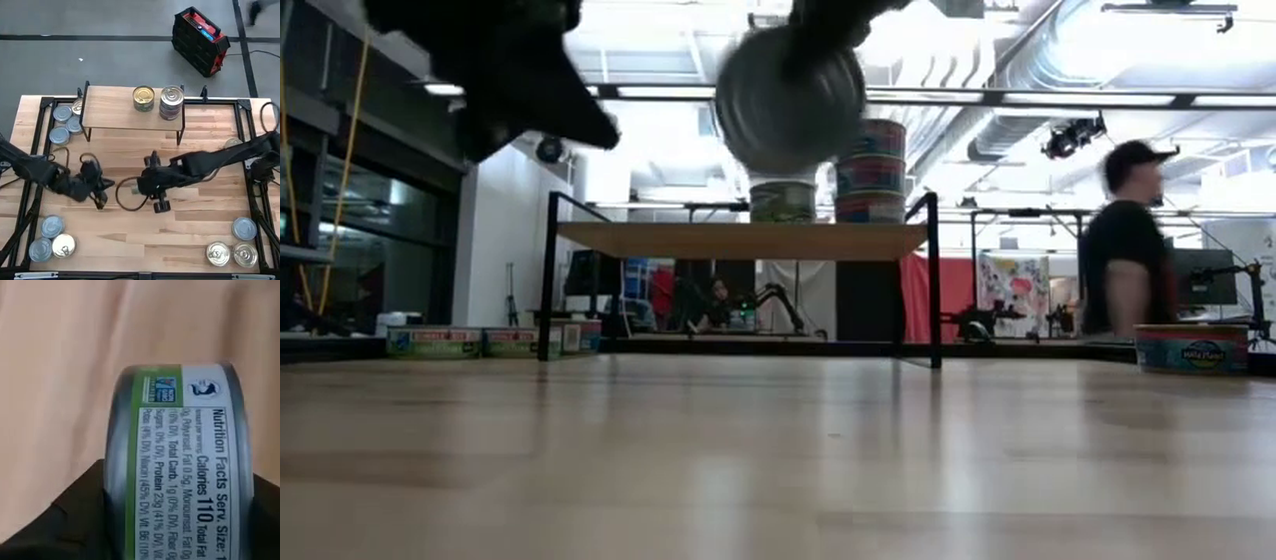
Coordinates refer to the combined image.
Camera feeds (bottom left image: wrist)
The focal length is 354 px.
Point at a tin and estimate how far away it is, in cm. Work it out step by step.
Location: (182, 479)
Opposite edges: (106, 486), (252, 486)
Span in pixels = 252 − 106 = 146 px
Real span ≈ 3.3 cm
Distance from the camera = focal length × real span / span in pixels = 354 × 3.3 / 146 = 8.0 cm
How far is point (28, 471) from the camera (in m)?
0.26
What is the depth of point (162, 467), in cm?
8.1
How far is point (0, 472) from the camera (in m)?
0.26
